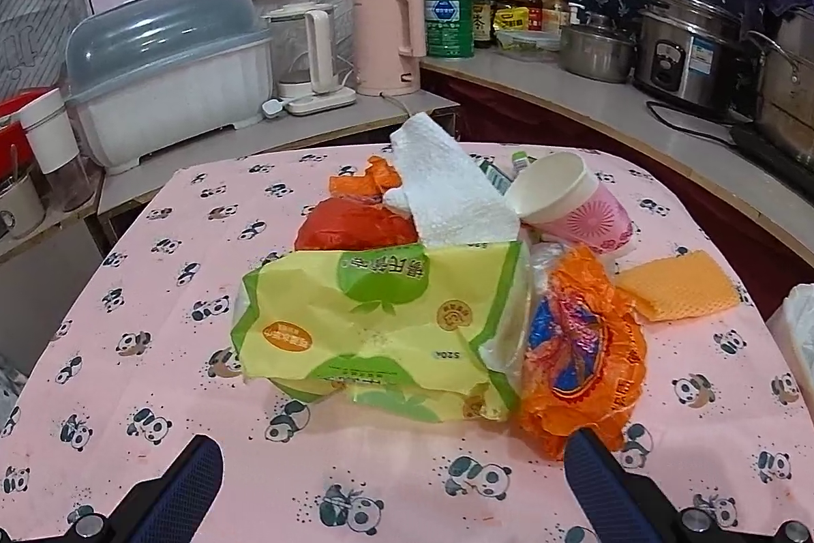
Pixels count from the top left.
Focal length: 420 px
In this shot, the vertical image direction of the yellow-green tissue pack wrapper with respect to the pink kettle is down.
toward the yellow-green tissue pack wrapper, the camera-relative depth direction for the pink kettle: closer
